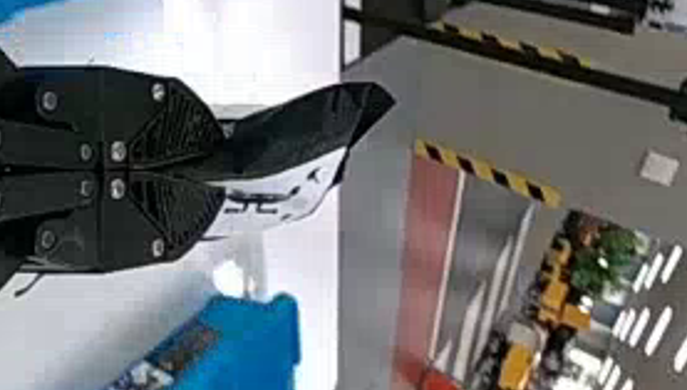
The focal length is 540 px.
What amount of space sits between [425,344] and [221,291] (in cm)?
441.1

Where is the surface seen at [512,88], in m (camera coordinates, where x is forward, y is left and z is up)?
(2.368, -0.769, 0.486)

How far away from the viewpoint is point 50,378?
41.2 centimetres

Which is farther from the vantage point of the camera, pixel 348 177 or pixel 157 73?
pixel 348 177

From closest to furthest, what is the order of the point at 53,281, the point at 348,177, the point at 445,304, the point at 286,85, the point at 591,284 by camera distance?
1. the point at 53,281
2. the point at 286,85
3. the point at 348,177
4. the point at 445,304
5. the point at 591,284

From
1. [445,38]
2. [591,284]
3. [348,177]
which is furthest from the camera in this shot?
[591,284]

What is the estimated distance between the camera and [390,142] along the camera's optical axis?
8.604ft

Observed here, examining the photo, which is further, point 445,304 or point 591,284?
point 591,284

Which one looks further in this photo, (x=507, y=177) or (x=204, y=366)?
(x=507, y=177)

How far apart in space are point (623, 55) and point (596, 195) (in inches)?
24.98

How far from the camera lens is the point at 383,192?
9.128 feet

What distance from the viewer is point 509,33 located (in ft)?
7.83

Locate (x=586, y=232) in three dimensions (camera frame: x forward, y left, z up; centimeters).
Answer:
(1032.2, -484.1, -74.9)

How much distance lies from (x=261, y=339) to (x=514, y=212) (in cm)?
587.1

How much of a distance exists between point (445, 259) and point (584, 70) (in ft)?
9.73

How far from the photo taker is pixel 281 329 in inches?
21.42

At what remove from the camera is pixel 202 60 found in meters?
0.42

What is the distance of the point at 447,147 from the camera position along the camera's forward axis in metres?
2.71

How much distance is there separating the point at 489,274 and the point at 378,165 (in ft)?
12.98

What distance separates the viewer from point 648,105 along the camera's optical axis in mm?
2065

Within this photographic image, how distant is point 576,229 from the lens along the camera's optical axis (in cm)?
1040.9

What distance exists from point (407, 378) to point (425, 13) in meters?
3.31

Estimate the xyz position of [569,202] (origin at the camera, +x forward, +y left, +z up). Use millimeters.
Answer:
(2464, -1072, -37)
